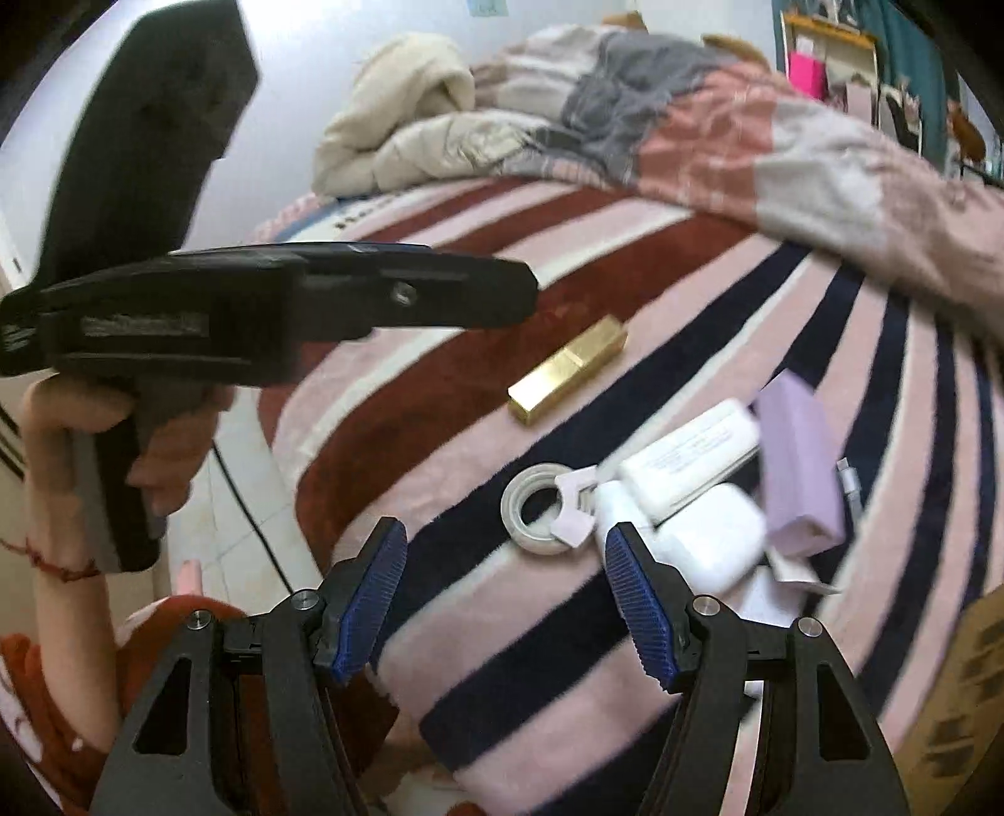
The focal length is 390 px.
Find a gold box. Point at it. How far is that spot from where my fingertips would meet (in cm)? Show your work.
Where the fingertips would meet: pixel (502, 534), depth ≈ 12.9 cm
Gold box: pixel (568, 371), depth ≈ 20.9 cm
Ahead = object depth - fingertip depth = 20.9 - 12.9 = 8.0 cm
Right of the fingertips ≈ 3.7 cm
Down from the fingertips ≈ -6.8 cm
Straight-line distance = √(ahead² + right² + down²) = √(8.0² + 3.7² + (-6.8)²) = 11.1 cm
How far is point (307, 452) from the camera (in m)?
0.236
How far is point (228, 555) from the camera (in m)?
0.897
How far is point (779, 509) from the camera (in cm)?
12.7
